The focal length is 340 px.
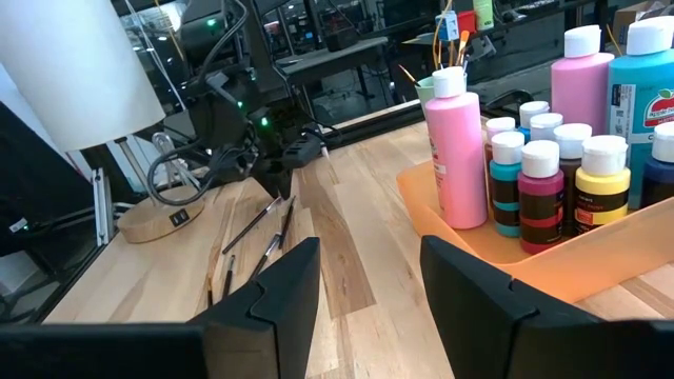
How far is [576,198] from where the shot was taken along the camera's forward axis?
27.5 cm

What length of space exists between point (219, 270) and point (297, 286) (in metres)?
0.388

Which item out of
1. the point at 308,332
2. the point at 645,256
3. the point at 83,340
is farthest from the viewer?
the point at 645,256

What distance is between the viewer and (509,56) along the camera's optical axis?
144.68 inches

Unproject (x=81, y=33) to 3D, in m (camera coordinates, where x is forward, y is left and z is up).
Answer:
(0.448, 0.349, 0.208)

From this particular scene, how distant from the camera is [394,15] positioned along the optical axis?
352.0cm

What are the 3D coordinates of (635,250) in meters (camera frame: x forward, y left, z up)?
(0.242, -0.209, -0.043)

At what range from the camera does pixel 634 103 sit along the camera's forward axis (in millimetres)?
278

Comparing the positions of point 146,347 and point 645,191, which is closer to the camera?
point 146,347

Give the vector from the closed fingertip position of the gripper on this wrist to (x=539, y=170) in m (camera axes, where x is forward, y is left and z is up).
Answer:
(0.160, -0.145, 0.034)

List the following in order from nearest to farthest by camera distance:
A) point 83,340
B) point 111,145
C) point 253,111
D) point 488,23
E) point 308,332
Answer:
point 83,340, point 308,332, point 253,111, point 111,145, point 488,23

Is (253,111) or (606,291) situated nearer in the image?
(606,291)

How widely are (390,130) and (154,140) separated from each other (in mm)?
460

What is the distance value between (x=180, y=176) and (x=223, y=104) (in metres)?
0.343

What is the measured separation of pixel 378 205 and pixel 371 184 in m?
0.071

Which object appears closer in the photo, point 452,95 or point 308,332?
point 308,332

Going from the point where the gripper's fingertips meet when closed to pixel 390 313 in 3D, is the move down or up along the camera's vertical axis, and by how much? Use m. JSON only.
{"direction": "down", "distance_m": 0.088}

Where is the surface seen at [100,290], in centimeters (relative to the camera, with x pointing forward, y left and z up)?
(45.9, 33.2, -13.7)

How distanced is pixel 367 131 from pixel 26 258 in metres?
2.793

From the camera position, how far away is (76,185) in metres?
0.810

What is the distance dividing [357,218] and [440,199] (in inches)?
4.69

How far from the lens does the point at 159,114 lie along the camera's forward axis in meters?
0.553

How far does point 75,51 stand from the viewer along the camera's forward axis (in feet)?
1.470

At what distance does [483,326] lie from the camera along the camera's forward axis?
68mm

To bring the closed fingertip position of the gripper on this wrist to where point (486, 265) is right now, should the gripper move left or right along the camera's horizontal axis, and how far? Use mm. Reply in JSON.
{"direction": "right", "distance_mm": 23}

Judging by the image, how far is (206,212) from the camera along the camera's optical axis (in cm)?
60.0

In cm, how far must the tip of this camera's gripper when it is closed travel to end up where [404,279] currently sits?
23.0
